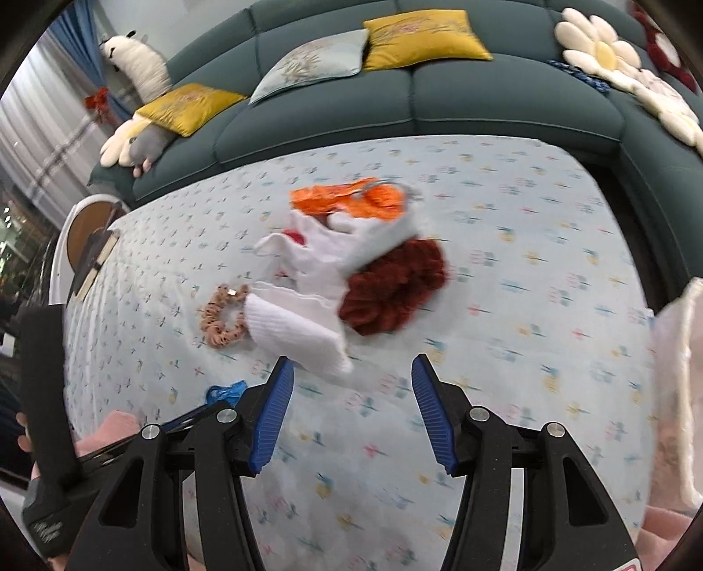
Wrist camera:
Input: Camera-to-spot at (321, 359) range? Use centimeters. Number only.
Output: 18.6
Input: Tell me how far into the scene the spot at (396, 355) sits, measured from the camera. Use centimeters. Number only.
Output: 20.5
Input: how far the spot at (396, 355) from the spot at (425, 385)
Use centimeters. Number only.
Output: 11.3
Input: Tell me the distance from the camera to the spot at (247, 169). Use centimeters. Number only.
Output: 42.7
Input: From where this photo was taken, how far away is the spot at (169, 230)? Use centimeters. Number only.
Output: 41.6
